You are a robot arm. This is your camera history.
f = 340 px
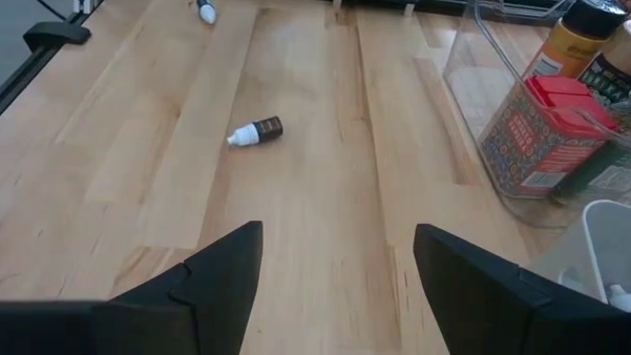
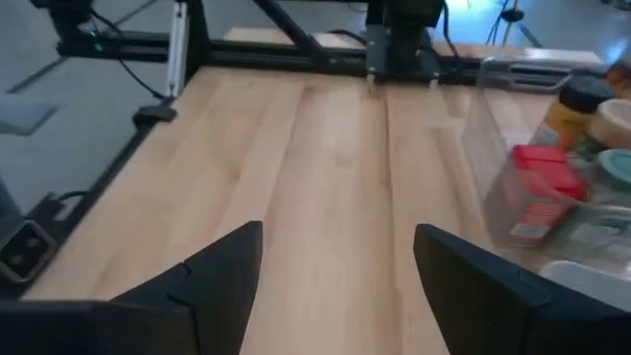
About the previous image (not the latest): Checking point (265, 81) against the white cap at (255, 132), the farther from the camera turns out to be point (265, 81).
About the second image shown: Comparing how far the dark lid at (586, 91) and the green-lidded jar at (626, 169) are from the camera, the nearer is the green-lidded jar.
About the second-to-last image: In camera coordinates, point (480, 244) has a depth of 26.6 centimetres.
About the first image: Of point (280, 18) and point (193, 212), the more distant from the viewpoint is point (280, 18).
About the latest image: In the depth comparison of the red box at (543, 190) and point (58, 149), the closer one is the red box at (543, 190).
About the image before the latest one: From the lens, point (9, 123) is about 28.9 centimetres away.
